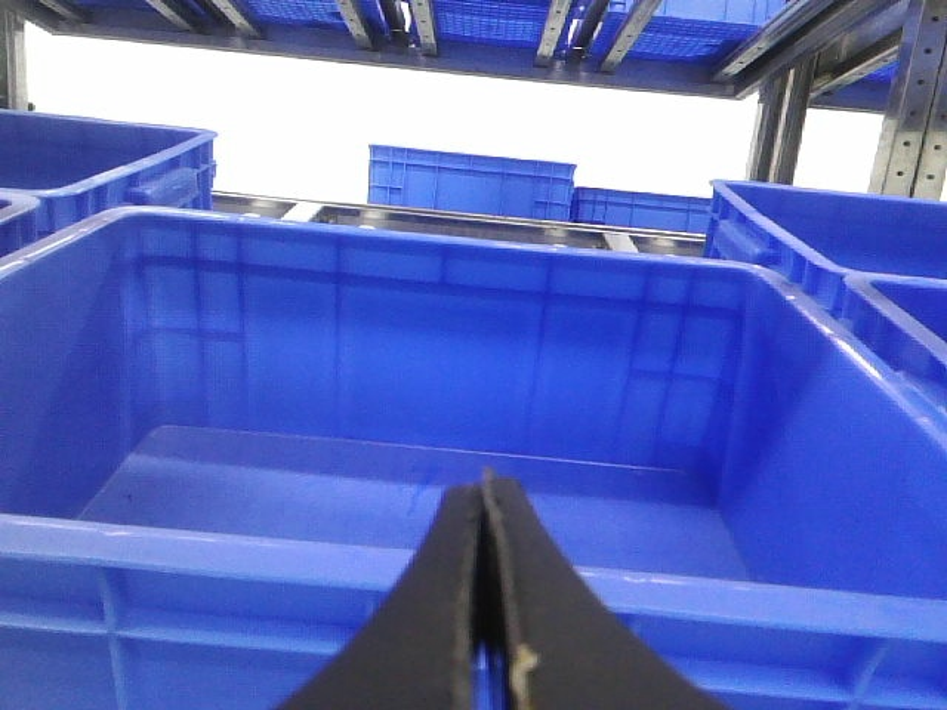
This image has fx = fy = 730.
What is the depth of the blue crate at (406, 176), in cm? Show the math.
Real size ≈ 42.1 cm
Edge pixels: (371, 173), (571, 193)
Size in pixels = √((571 - 371)² + (193 - 173)²) = 201 px
Depth = focal length × real size / size in pixels = 730 × 42.1 / 201 = 152.9 cm
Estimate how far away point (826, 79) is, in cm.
188.4
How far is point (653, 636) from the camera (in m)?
0.197
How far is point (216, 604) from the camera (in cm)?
19.8
